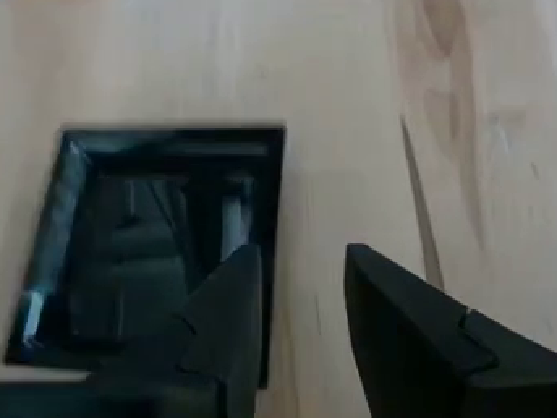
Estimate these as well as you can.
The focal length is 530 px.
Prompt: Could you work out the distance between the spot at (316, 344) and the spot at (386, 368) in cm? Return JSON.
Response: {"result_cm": 4.3}

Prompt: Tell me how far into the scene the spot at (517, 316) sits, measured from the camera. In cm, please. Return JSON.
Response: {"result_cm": 12.2}

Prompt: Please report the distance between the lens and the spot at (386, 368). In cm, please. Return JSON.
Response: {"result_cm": 8.4}

